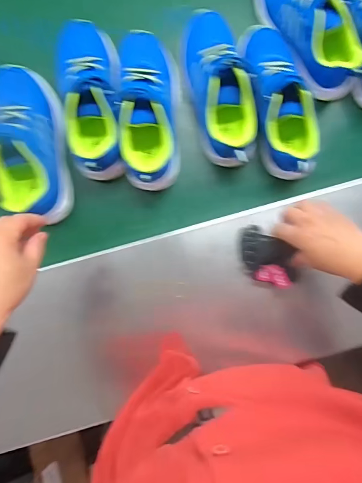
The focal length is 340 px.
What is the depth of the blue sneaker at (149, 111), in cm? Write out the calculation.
Edges: (141, 30), (151, 191)
Physical span parallel to the image plane: about 24.6 cm
Apparent span = sqrt((151 - 141)^2 + (191 - 30)^2) = 161 px
Depth = focal length * physical span / apparent span = 340 * 24.6 / 161 = 52.0 cm
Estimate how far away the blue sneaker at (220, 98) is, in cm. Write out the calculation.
Edges: (200, 9), (239, 166)
Physical span parallel to the image plane: about 24.4 cm
Apparent span = sqrt((239 - 200)^2 + (166 - 9)^2) = 162 px
Depth = focal length * physical span / apparent span = 340 * 24.4 / 162 = 51.2 cm
